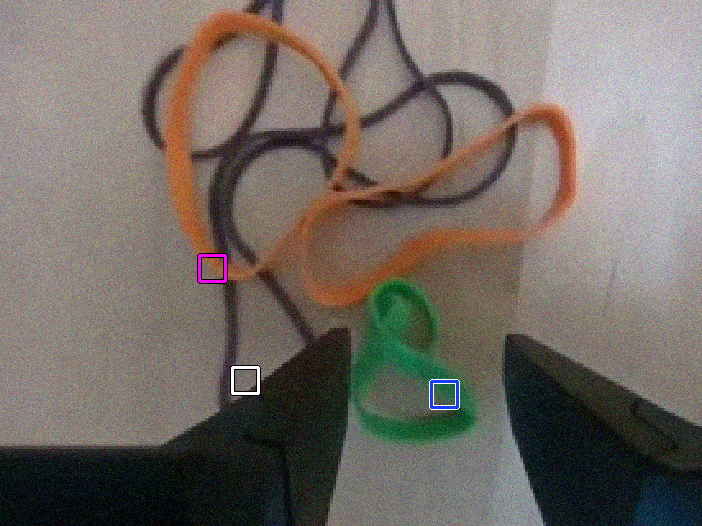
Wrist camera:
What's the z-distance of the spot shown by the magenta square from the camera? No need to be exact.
The camera sees the spot shown by the magenta square at a depth of 5 inches.
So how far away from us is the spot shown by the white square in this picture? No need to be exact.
Relative to the camera, the spot shown by the white square sits at a depth of 5 inches.
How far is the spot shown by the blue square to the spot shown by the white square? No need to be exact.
In the real scene, the spot shown by the blue square and the spot shown by the white square are separated by 2 inches, point to point.
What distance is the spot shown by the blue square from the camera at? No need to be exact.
The z-distance from the camera to the spot shown by the blue square is 5 inches.
